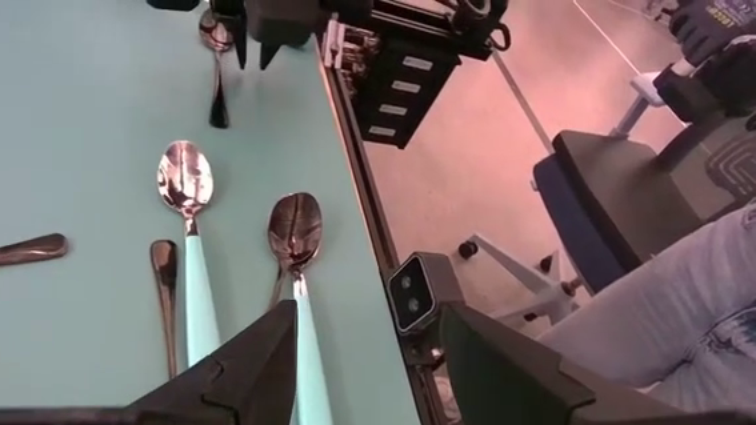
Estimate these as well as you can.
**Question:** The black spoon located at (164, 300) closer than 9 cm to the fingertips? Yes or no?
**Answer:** No

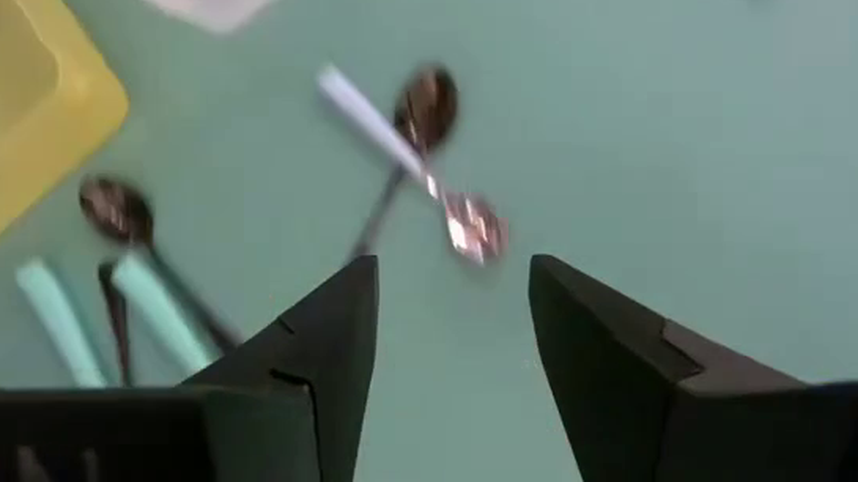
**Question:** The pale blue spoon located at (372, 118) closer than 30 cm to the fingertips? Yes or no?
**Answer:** Yes

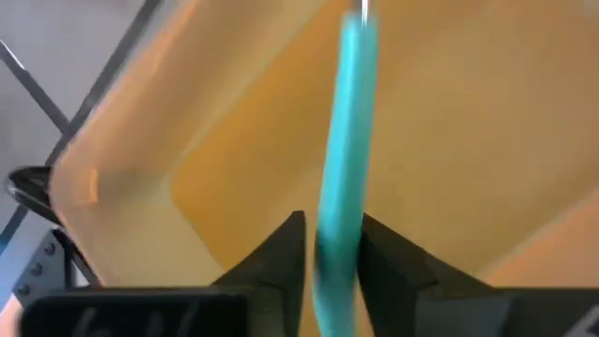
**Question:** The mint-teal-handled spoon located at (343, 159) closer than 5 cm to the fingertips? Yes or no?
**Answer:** Yes

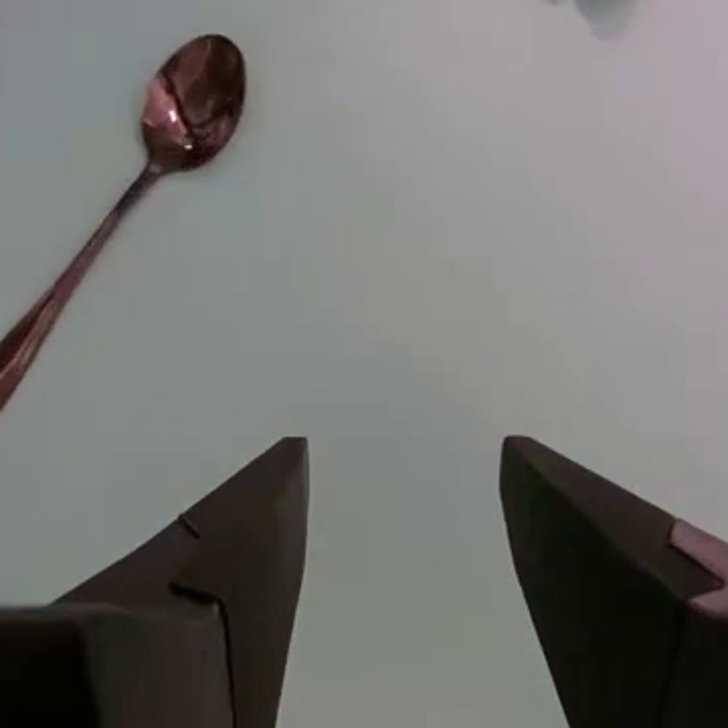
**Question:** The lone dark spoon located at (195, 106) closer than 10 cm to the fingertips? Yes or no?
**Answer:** No

